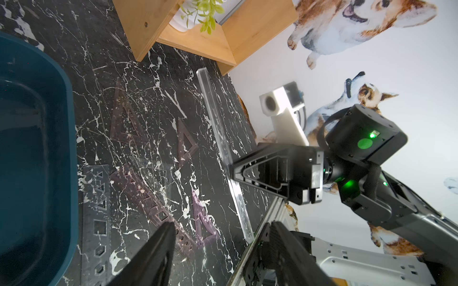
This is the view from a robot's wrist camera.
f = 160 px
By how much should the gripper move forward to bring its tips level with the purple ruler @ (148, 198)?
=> 14.5 cm
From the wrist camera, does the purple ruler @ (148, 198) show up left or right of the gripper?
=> left
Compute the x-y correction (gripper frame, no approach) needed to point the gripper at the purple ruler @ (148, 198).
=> 13.2 cm to the left and 12.4 cm down
